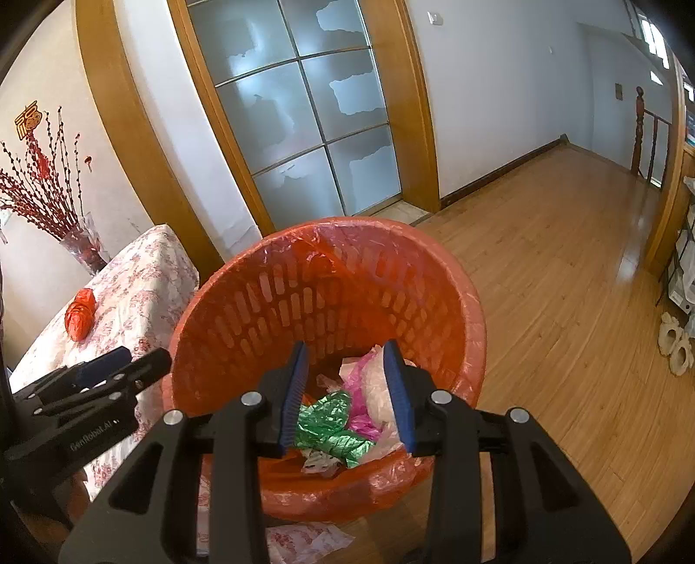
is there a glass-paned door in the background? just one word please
yes
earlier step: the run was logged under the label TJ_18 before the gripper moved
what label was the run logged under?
it was TJ_18
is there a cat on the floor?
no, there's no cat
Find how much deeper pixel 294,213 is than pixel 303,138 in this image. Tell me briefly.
Relative to pixel 303,138, pixel 294,213 is further back by 21.8 cm.
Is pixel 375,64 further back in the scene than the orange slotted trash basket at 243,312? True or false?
True
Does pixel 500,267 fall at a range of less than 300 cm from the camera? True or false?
True
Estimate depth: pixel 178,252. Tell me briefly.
Pixel 178,252 lies at roughly 45.6 cm from the camera.
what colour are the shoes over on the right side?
they're a whitish cream colour.
